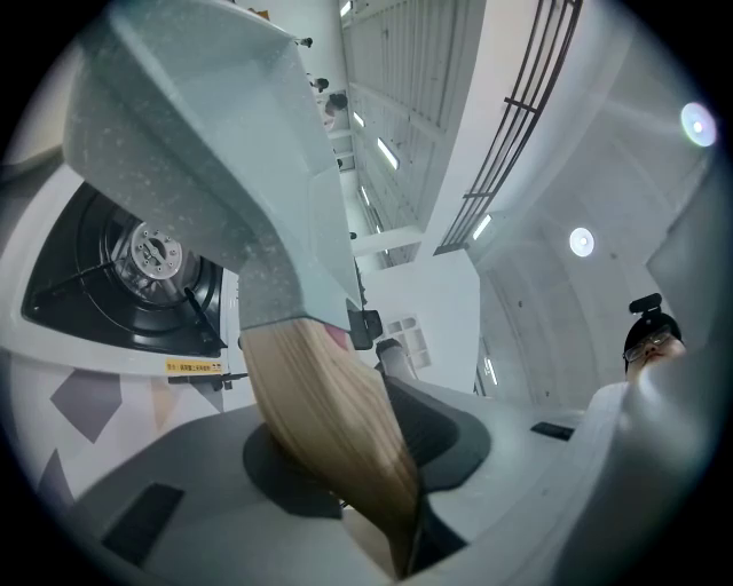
Would pixel (x=383, y=163) be more than 8 m from the camera in this shot?
no
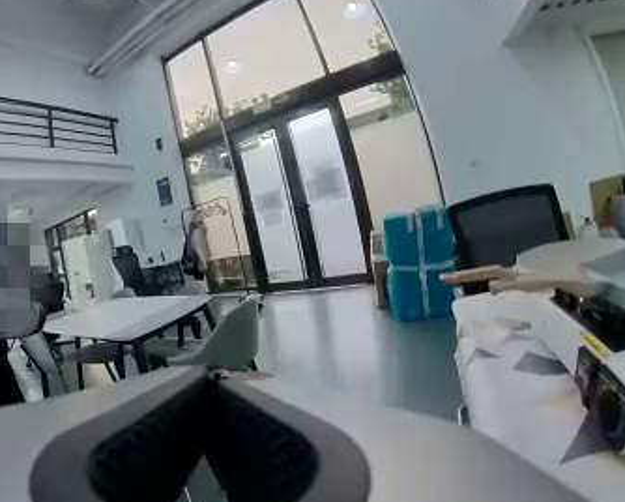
Would pixel (x=143, y=45) be more than 2 m from the camera in this shot?
yes
